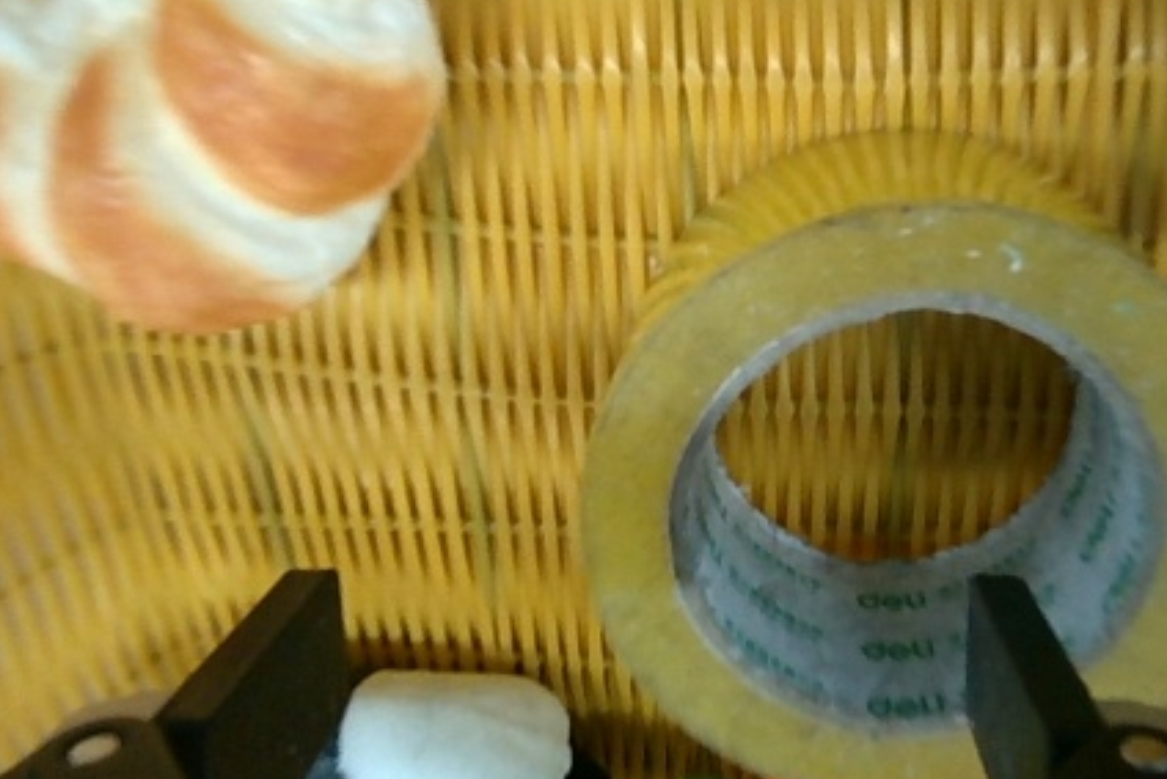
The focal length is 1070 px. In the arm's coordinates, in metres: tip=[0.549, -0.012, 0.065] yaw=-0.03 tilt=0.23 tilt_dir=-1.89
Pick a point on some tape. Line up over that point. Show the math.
Tape: at (920, 461)
Spot straight below the gripper: (666, 574)
Error right in the image ≈ 0.048 m
Error up in the image ≈ -0.006 m (measured parallel to the ground, though from here the point appears above the landing spot)
Image right, in the arm's axes = (cos(yaw), sin(yaw)) = (cos(-0.03), sin(-0.03)) = (1.000, -0.030)
Image up, in the arm's axes = (-sin(yaw), cos(yaw)) = (0.030, 1.000)
Move = error right · image right + error up · image up = 0.048 · (1.000, -0.030) + (-0.006) · (0.030, 1.000) = (0.048, -0.007) m
New position = tip + move = (0.549, -0.012) + (0.048, -0.007) = (0.597, -0.019) m
Distance to move = √(0.048² + (-0.007)²) = 0.049 m
Lined up already (within 0.02 m)? 0.049 ≥ 0.02, so no
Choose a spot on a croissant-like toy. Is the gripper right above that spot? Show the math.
Croissant-like toy: at (163, 103)
Spot straight below the gripper: (666, 574)
Error right in the image ≈ -0.071 m
Error up in the image ≈ 0.082 m
Image right, in the arm's axes = (cos(yaw), sin(yaw)) = (cos(-0.03), sin(-0.03)) = (1.000, -0.030)
Image up, in the arm's axes = (-sin(yaw), cos(yaw)) = (0.030, 1.000)
Move = error right · image right + error up · image up = -0.071 · (1.000, -0.030) + 0.082 · (0.030, 1.000) = (-0.069, 0.084) m
New position = tip + move = (0.549, -0.012) + (-0.069, 0.084) = (0.480, 0.072) m
Distance to move = √((-0.069)² + 0.084²) = 0.109 m
Lined up (within 0.02 m)? 0.109 ≥ 0.02, so no
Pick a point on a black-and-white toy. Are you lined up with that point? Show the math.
Black-and-white toy: at (444, 752)
Spot straight below the gripper: (666, 574)
Error right in the image ≈ -0.051 m
Error up in the image ≈ -0.060 m
Image right, in the arm's axes = (cos(yaw), sin(yaw)) = (cos(-0.03), sin(-0.03)) = (1.000, -0.030)
Image up, in the arm's axes = (-sin(yaw), cos(yaw)) = (0.030, 1.000)
Move = error right · image right + error up · image up = -0.051 · (1.000, -0.030) + (-0.060) · (0.030, 1.000) = (-0.053, -0.058) m
New position = tip + move = (0.549, -0.012) + (-0.053, -0.058) = (0.496, -0.070) m
Distance to move = √((-0.053)² + (-0.058)²) = 0.079 m
Lined up (within 0.02 m)? 0.079 ≥ 0.02, so no
